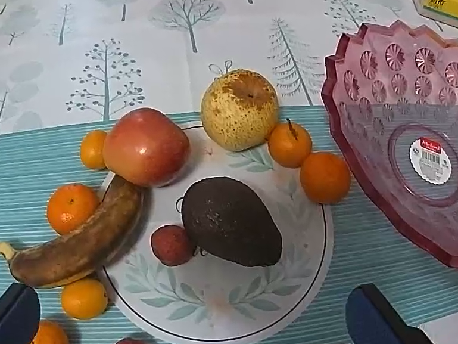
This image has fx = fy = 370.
Imagine arms parked at each side of the frame. Which arm, left or right, would need to stretch more to reach the pink scalloped bowl near (x=436, y=138)?
Answer: left
If this photo were flipped left to right, which half would the red apple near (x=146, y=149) appear in, left or right?
Answer: right
